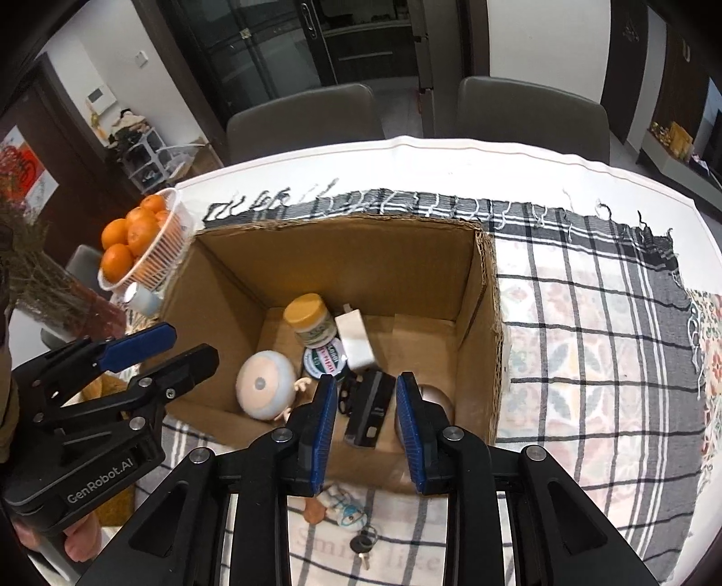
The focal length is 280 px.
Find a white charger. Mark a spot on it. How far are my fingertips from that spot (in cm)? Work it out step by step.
Where the fingertips would meet: at (367, 387), depth ~ 12.9 cm
White charger: at (355, 339), depth ~ 24.1 cm
Ahead = object depth - fingertip depth = 24.1 - 12.9 = 11.2 cm
Right of the fingertips ~ -0.9 cm
Down from the fingertips ~ -1.1 cm
Straight-line distance = sqrt(ahead**2 + right**2 + down**2) = sqrt(11.2**2 + (-0.9)**2 + (-1.1)**2) = 11.3 cm
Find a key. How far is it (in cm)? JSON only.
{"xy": [363, 542], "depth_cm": 19.5}
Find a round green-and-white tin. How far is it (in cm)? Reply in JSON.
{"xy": [323, 361], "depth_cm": 26.6}
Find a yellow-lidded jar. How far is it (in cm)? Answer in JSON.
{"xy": [312, 319], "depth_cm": 24.8}
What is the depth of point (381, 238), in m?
0.18
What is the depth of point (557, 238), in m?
0.30
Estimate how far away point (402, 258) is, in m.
0.19
